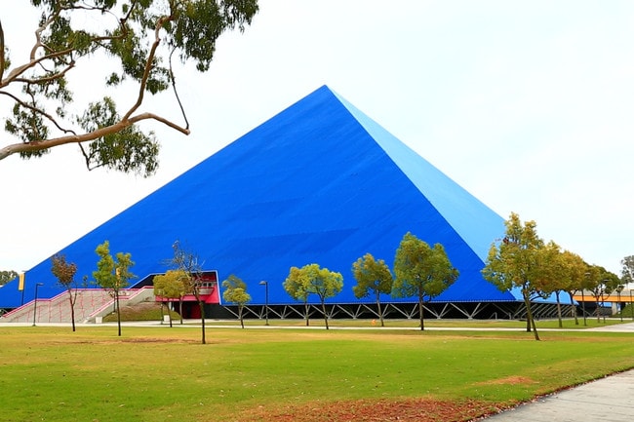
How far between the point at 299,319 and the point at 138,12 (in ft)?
178

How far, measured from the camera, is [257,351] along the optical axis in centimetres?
2273

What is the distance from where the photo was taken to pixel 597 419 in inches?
364

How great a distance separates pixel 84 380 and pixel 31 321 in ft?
217

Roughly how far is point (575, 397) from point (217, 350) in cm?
1528

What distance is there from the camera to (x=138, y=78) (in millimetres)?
19547

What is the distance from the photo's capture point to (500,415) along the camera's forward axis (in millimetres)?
9625

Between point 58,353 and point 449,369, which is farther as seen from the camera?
point 58,353

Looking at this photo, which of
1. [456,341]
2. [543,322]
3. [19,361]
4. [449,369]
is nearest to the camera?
[449,369]

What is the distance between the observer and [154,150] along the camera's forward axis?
20.7m

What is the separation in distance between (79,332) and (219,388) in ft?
103

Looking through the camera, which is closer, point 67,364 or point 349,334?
point 67,364

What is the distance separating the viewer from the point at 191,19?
17.9 metres

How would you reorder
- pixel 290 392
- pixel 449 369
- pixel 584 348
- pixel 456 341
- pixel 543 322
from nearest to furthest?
1. pixel 290 392
2. pixel 449 369
3. pixel 584 348
4. pixel 456 341
5. pixel 543 322

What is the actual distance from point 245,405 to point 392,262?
164 ft

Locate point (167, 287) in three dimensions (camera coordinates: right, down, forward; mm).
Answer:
(-16175, 8325, 60750)

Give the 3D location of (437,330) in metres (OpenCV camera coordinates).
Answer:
(8.68, 8.64, 40.50)

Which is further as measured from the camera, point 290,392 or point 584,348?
point 584,348

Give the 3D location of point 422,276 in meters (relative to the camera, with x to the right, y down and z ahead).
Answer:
(8.12, 5.02, 43.16)

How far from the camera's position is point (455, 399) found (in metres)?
11.0

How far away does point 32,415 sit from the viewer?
9531mm

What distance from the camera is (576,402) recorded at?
10883 millimetres

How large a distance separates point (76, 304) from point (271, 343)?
5731cm
